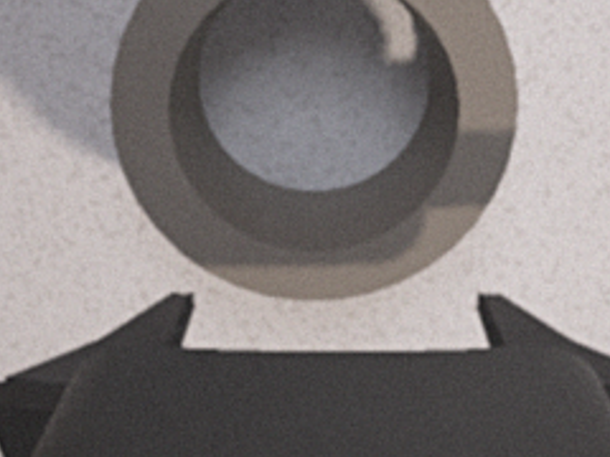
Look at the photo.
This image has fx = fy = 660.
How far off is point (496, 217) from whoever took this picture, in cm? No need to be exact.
It's about 23cm away.
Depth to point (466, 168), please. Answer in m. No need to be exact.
0.17m from the camera.
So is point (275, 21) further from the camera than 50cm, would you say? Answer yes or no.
no
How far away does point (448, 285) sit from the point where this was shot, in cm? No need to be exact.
Roughly 24cm.
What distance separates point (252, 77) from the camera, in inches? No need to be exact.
Its depth is about 8in.
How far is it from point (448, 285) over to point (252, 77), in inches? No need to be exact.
Roughly 4in.
